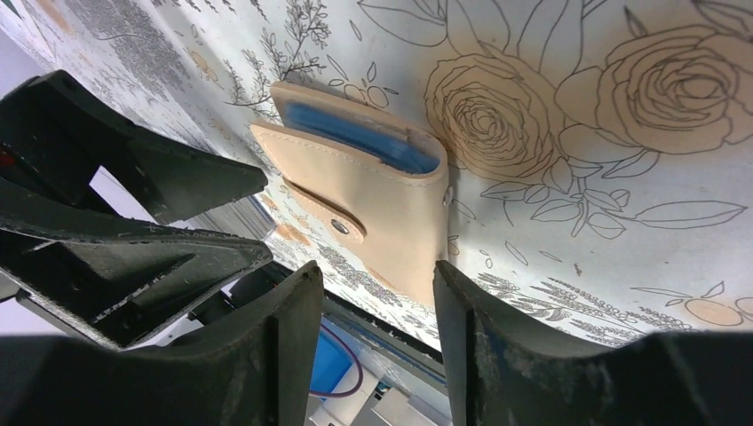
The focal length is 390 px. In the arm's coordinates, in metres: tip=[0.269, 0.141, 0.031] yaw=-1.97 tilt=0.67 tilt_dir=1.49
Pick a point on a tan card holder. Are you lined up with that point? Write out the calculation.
Tan card holder: at (377, 204)
Spot straight below the gripper: (397, 240)
Offset right in the picture ≈ -0.008 m
Offset up in the picture ≈ 0.022 m
Picture right, in the arm's axes = (cos(yaw), sin(yaw)) = (cos(-1.97), sin(-1.97)) = (-0.389, -0.921)
Picture up, in the arm's axes = (-sin(yaw), cos(yaw)) = (0.921, -0.389)
Move = offset right * picture right + offset up * picture up = -0.008 * (-0.389, -0.921) + 0.022 * (0.921, -0.389) = (0.023, -0.001) m
New position = tip + move = (0.269, 0.141) + (0.023, -0.001) = (0.292, 0.140) m
Distance to move = sqrt(0.023^2 + (-0.001)^2) = 0.023 m
Lined up (within 0.02 m)? 0.023 >= 0.02, so no
